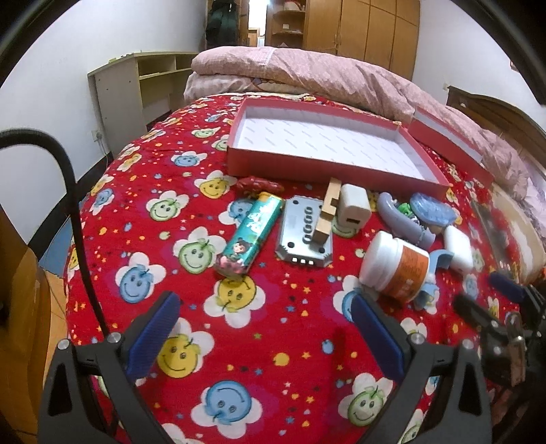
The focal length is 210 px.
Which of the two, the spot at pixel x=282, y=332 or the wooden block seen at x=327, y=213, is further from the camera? The wooden block seen at x=327, y=213 is further.
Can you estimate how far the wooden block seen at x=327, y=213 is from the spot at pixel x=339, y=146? Roughly 16 centimetres.
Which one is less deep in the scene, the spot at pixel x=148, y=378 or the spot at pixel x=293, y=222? Closer: the spot at pixel x=148, y=378
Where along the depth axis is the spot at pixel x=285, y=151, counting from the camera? It's roughly 24 centimetres from the lens.
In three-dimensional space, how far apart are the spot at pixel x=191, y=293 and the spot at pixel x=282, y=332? ~7 centimetres
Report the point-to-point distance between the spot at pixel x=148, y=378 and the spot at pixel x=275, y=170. 20 centimetres or so.
